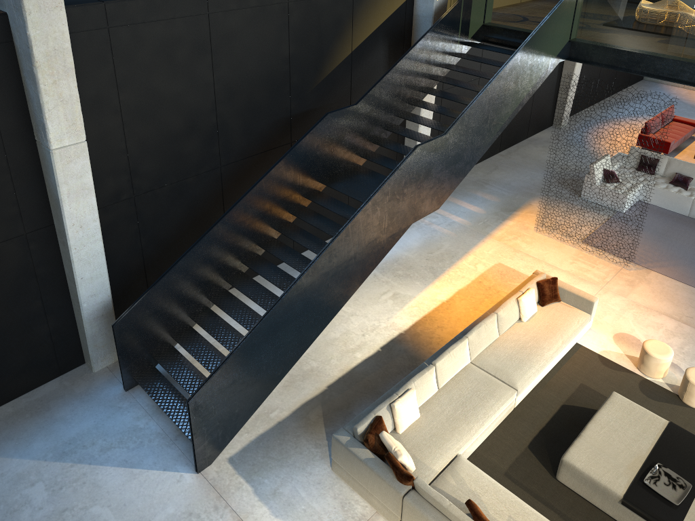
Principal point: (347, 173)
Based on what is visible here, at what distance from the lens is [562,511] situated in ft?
21.4

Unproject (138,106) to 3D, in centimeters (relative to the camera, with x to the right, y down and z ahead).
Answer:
(-271, -87, 772)

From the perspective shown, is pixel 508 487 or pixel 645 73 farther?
pixel 645 73

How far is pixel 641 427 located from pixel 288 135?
20.9ft

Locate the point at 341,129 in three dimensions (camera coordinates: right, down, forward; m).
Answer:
(-0.09, -0.69, 9.37)

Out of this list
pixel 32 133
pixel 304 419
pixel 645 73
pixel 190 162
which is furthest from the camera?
pixel 645 73

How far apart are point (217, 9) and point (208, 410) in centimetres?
510

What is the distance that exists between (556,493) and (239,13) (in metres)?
7.22

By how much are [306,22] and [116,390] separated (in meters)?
5.95

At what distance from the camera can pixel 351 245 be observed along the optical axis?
7581mm

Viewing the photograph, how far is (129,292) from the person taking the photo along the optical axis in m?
8.54

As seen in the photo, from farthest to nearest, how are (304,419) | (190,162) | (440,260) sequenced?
(440,260)
(190,162)
(304,419)

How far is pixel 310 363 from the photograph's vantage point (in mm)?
8486

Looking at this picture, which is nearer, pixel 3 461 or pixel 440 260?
pixel 3 461

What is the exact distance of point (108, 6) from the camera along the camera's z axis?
7.03 m

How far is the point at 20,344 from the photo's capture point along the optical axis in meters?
7.60

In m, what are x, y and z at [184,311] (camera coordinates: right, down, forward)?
(-2.25, 1.90, 8.23)

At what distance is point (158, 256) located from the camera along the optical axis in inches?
343

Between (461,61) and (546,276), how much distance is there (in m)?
5.28

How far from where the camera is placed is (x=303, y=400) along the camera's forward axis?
7865mm

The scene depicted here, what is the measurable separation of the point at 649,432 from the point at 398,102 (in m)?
5.96

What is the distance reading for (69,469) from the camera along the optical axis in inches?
271
